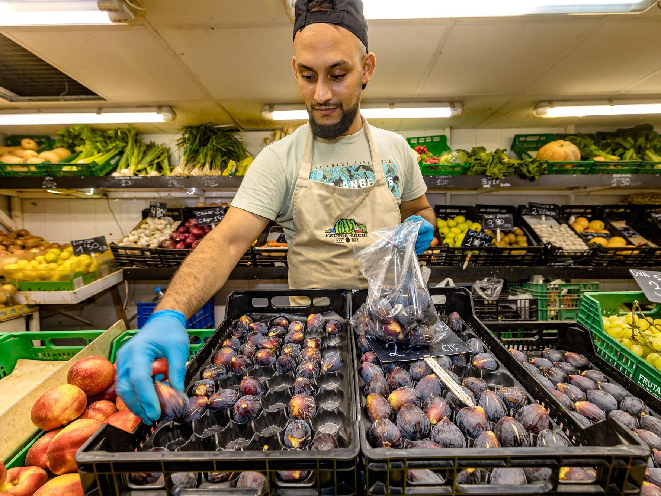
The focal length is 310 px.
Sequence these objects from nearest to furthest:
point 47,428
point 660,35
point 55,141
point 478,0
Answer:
point 47,428 < point 478,0 < point 660,35 < point 55,141

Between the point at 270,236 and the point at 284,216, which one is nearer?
the point at 284,216

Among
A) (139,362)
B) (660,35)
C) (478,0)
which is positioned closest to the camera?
(139,362)

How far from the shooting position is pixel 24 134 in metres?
4.09

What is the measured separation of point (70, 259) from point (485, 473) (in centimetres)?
407

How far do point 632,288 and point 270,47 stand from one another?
17.2 feet

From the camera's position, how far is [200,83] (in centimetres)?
290

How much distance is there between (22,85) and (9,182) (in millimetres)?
982

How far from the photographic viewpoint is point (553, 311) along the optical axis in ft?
10.2

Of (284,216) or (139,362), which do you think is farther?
(284,216)

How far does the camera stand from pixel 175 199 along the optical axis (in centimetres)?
431

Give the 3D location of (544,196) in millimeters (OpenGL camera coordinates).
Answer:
(2907, 700, -4067)

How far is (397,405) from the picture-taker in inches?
33.2

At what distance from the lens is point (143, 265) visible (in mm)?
3462

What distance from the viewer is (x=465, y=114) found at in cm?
368

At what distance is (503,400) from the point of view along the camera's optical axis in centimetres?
86

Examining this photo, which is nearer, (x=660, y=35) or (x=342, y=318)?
(x=342, y=318)

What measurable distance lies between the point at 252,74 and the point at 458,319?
8.82 ft

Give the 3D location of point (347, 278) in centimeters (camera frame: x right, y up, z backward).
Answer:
(11, -18, -178)

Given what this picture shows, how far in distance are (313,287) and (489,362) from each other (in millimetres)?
1073

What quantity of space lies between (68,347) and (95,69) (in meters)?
2.43

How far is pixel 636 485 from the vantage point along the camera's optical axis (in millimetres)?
576

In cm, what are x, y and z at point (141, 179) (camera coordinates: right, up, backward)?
(-191, 69, -316)
